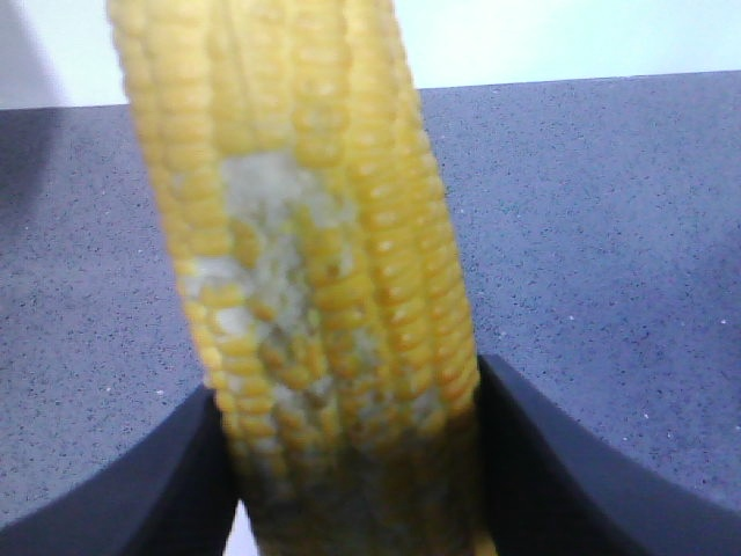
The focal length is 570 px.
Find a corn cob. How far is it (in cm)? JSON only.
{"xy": [292, 165], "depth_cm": 8.5}
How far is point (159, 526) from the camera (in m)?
0.070
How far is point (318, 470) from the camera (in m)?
0.099
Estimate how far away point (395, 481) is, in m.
0.100
